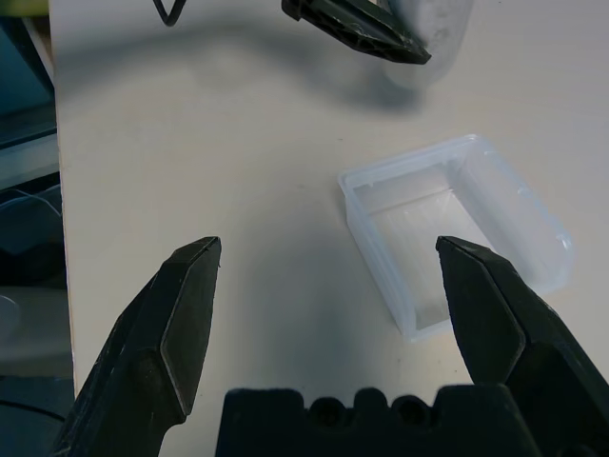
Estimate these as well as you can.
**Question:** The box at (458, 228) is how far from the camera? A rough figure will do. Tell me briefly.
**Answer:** That's 0.26 metres.

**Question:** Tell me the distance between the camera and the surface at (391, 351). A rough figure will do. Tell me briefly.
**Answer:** That's 0.22 metres.

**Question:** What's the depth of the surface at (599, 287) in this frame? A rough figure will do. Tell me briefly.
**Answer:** Depth: 0.23 metres.

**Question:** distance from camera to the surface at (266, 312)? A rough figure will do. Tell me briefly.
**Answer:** Approximately 0.23 metres.

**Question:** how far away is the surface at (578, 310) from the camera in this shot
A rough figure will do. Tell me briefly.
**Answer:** Looks like 0.22 metres.

